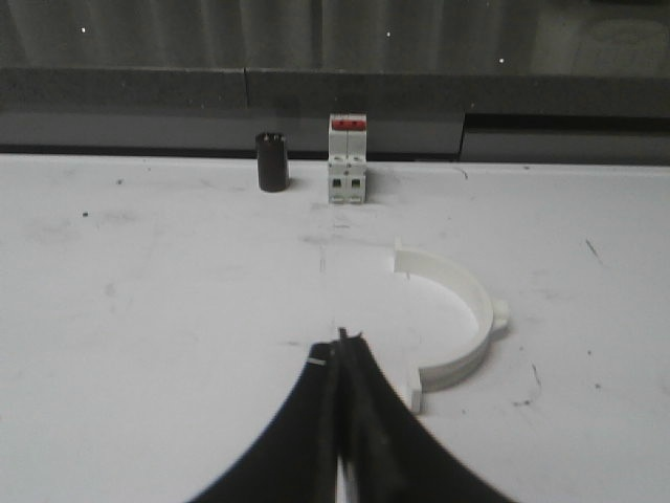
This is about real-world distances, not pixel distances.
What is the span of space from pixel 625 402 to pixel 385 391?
0.27 m

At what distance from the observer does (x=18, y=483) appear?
10.14 inches

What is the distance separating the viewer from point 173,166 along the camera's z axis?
55.4cm

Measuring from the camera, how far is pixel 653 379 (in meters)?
0.32

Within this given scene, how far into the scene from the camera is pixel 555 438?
28.1cm

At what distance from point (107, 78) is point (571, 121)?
477 mm

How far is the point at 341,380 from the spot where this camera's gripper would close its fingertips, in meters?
0.03

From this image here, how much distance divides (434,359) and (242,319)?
0.446ft

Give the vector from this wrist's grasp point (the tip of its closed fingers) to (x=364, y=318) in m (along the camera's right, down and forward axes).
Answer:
(0.020, 0.023, 0.244)

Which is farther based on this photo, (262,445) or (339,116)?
(339,116)

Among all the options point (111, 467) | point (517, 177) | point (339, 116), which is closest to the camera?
point (111, 467)

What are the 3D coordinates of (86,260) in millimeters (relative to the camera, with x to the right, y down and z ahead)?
(-196, 17, 415)

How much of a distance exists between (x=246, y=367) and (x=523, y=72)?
388 millimetres

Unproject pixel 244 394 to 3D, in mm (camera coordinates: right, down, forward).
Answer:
(-51, 91, 304)

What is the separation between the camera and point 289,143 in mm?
572

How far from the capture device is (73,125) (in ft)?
1.85

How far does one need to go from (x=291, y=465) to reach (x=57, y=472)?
25.1 cm

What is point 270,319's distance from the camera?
358 mm

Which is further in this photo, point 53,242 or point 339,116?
point 339,116

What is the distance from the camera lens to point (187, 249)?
1.405 ft

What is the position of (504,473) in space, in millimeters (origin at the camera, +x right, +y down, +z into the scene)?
(87, 118, 264)

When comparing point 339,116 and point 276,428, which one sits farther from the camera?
point 339,116

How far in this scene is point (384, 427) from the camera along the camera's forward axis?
0.08 meters

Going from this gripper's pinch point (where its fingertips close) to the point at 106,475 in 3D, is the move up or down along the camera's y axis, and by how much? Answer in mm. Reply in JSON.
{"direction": "down", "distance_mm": 86}

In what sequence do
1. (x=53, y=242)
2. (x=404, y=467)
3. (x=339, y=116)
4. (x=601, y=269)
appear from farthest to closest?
(x=339, y=116), (x=53, y=242), (x=601, y=269), (x=404, y=467)

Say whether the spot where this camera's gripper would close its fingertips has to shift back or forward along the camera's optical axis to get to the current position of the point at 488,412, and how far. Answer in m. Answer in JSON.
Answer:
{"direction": "forward", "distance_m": 0.178}

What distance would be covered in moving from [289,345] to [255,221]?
0.16m
